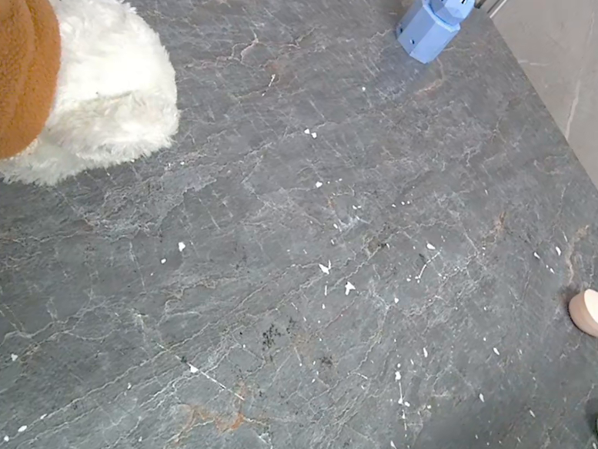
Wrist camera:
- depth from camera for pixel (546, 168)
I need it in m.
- The depth is 0.661 metres.
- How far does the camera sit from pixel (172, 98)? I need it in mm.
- It's about 315 millimetres away.
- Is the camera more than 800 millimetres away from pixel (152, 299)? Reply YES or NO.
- NO.
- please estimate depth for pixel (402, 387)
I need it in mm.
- Approximately 388 millimetres.
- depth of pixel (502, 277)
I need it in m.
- About 0.509 metres from the camera.
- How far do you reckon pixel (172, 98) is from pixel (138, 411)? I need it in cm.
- Looks like 16.8 centimetres.
